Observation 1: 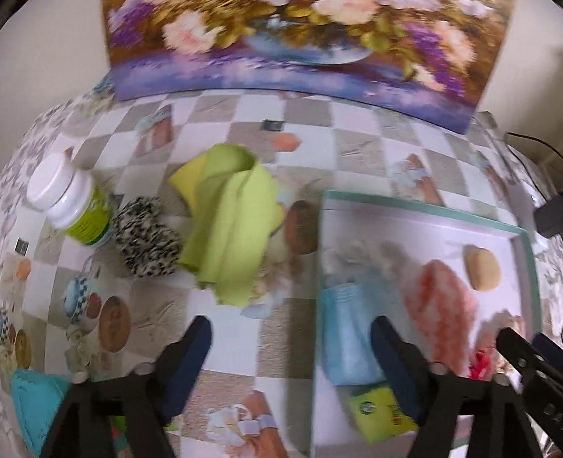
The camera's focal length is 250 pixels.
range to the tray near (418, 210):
0.213 m
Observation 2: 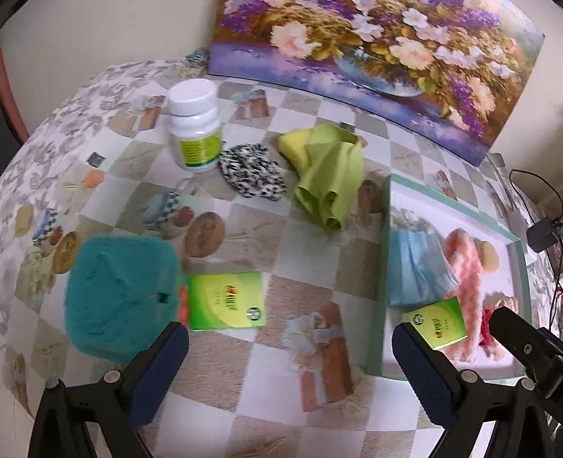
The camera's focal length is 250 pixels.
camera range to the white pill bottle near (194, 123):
0.217 m
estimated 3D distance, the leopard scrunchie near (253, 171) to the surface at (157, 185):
0.120 m
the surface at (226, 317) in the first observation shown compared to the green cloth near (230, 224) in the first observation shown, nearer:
The green cloth near (230, 224) in the first observation shown
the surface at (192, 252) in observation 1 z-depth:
0.165 m
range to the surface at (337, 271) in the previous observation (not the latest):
0.200 m
